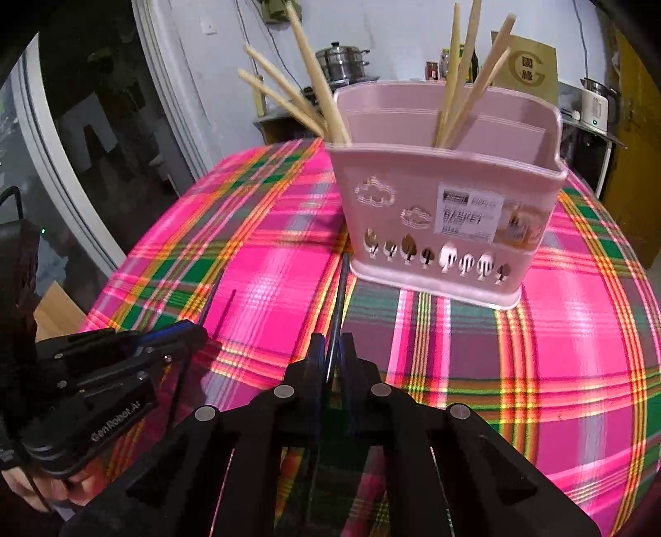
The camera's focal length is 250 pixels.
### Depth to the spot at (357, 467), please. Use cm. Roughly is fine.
11

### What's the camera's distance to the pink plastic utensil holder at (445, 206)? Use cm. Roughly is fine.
13

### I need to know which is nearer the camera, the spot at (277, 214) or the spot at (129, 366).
spot at (129, 366)

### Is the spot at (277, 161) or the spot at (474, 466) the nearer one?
spot at (474, 466)

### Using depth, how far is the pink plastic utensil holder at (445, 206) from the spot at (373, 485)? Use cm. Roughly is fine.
16

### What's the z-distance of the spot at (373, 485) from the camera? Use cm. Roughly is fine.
10

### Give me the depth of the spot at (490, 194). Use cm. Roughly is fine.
11

